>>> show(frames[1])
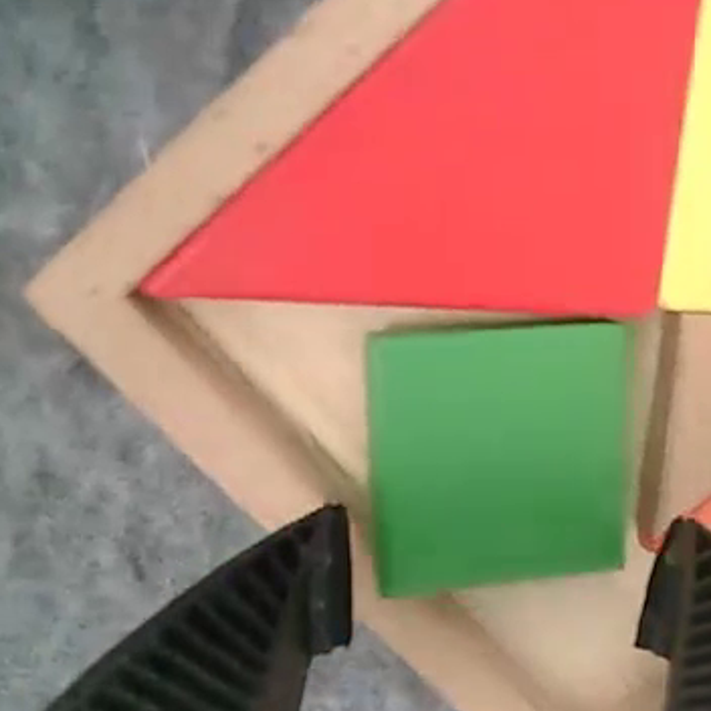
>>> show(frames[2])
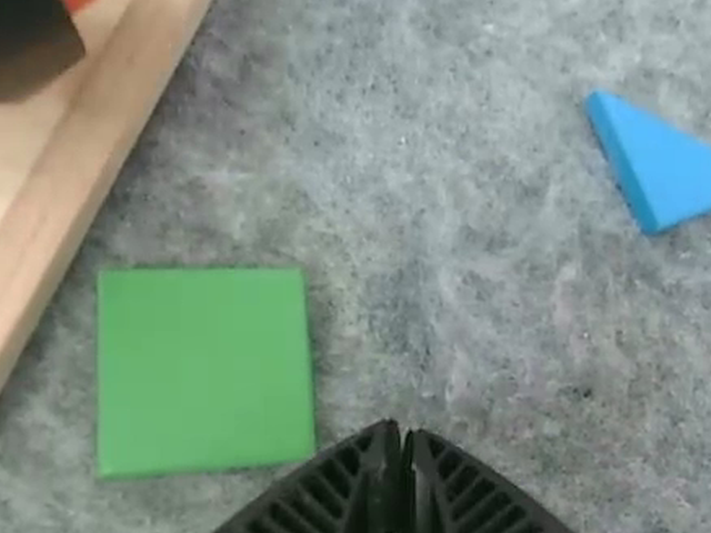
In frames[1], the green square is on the right.
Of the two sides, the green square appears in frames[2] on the left.
